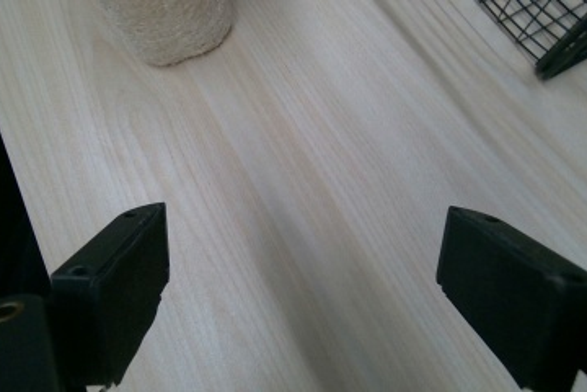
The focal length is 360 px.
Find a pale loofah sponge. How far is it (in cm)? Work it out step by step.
Location: (172, 28)
Edges: (123, 32), (227, 32)
Span in the image = 227 − 123 = 104 px
Actual span ≈ 5.1 cm
Depth = focal length × actual span ÷ span in the image = 360 × 5.1 ÷ 104 = 17.7 cm
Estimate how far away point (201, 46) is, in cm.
18.0
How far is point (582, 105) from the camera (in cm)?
15.2
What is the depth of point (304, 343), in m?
0.148
